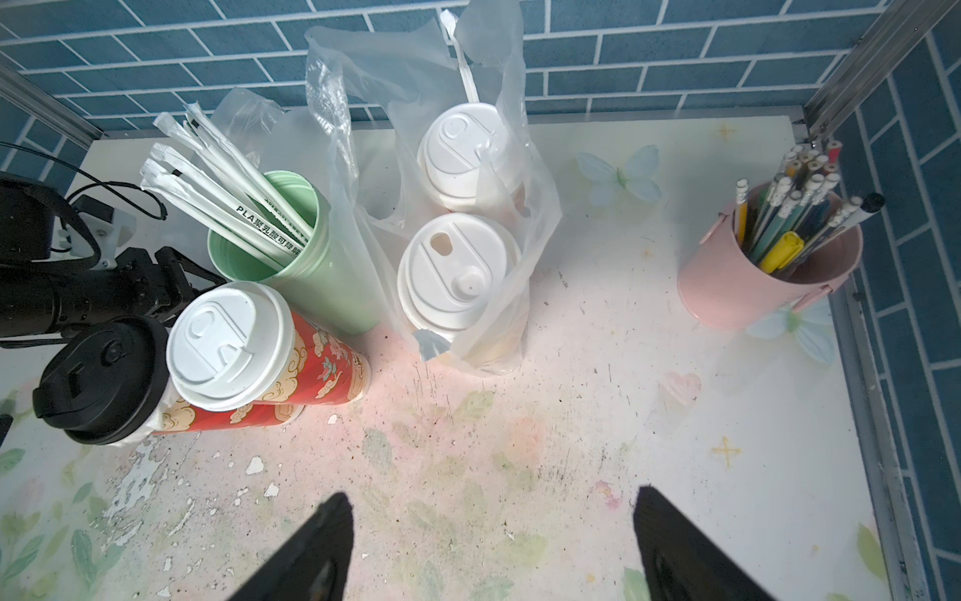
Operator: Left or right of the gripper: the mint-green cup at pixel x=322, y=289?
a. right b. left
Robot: b. left
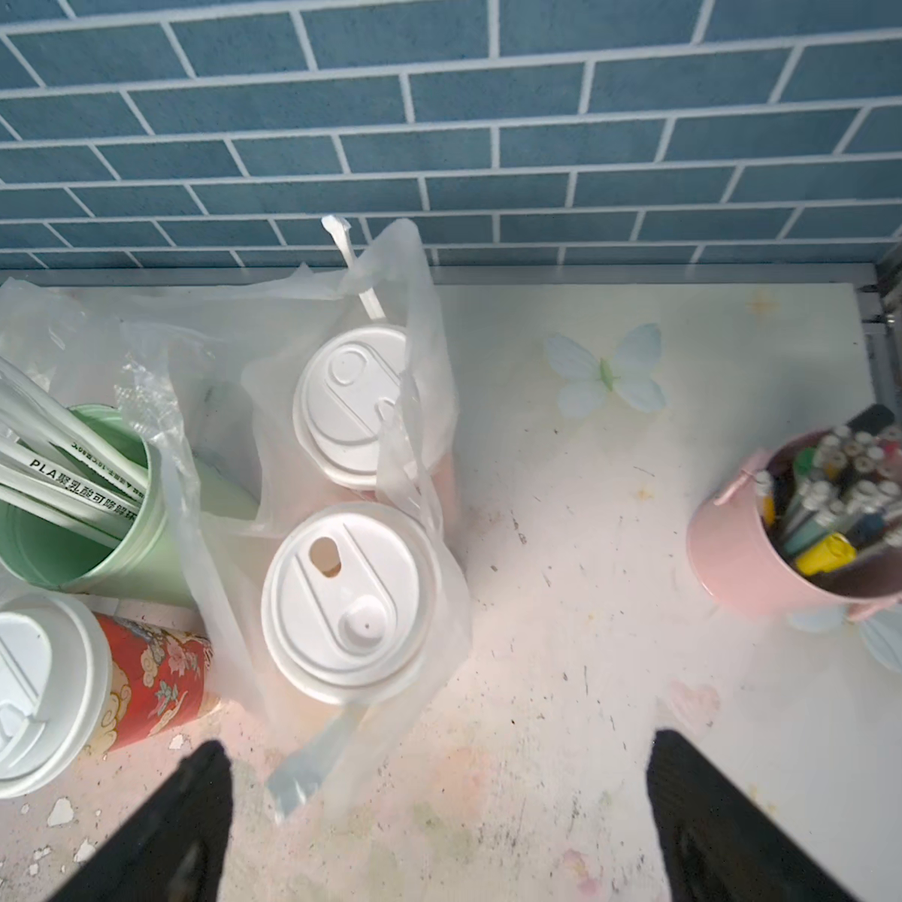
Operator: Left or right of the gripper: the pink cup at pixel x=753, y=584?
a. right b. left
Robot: a. right
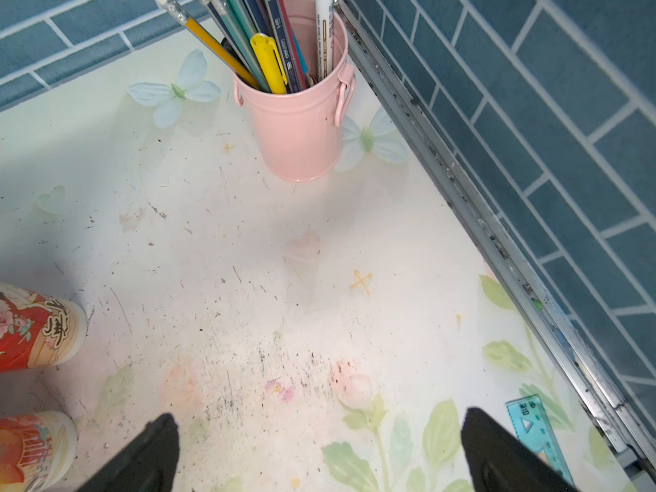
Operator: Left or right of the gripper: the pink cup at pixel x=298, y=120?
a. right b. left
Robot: b. left
